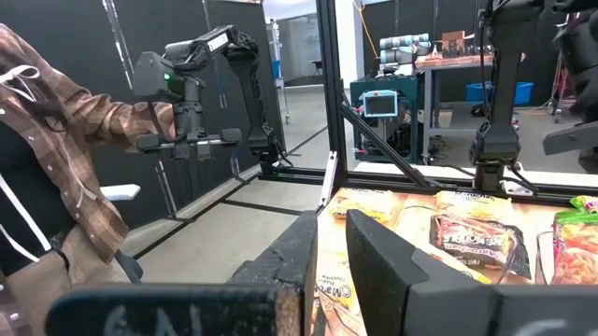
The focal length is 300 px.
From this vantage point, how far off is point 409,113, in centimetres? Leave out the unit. 291
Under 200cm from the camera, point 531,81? No.
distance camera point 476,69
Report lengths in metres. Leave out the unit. 3.41
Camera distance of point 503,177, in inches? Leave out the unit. 27
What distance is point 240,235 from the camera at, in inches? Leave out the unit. 83
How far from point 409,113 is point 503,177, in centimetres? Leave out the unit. 237
